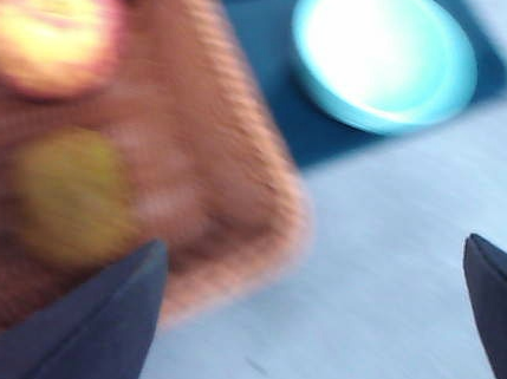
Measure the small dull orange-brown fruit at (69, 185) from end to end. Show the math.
Actual span ≈ 6.9 cm
Endpoints: (58, 131), (87, 266)
Span in the image = √((87 − 58)² + (266 − 131)²) = 138 px
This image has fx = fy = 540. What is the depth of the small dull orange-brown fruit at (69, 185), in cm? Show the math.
Distance from the camera = focal length × actual span ÷ span in the image = 540 × 6.9 ÷ 138 = 27.0 cm
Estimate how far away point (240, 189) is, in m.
0.310
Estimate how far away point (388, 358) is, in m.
0.328
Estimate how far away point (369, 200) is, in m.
0.375
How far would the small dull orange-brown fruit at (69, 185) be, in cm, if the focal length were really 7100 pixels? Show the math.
Distance from the camera = focal length × actual span ÷ span in the image = 7100 × 6.9 ÷ 138 = 355.0 cm
